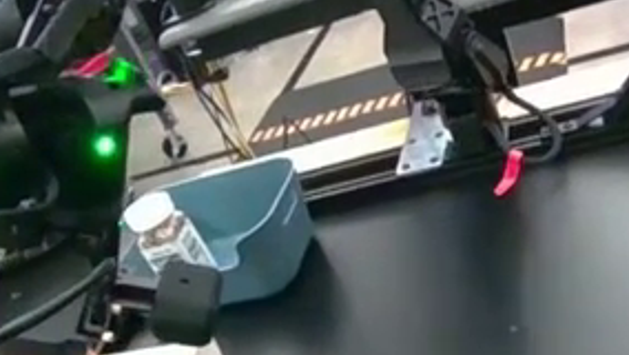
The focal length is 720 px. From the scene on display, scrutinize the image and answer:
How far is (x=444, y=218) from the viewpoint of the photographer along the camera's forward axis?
0.670m

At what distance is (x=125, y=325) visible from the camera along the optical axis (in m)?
0.717

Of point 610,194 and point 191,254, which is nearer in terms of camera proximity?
point 610,194

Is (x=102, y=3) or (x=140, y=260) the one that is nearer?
(x=102, y=3)

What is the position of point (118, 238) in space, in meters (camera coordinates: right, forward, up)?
(-0.114, 0.425, -0.036)

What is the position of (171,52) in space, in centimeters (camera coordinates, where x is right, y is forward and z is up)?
(-22.5, 119.7, 19.5)

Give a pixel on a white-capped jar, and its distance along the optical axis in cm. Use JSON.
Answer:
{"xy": [158, 227], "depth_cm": 68.2}

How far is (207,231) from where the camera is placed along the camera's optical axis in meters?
0.801

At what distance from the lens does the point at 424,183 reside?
0.738 m

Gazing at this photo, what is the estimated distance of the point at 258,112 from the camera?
11.914ft

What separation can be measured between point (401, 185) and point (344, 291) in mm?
158

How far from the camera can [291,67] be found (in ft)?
12.959

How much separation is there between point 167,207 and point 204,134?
9.804 feet

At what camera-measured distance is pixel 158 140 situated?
12.134 ft

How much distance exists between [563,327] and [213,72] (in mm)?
914

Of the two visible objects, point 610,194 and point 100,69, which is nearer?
point 100,69

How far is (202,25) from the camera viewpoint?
1151 mm

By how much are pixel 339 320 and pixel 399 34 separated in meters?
0.258
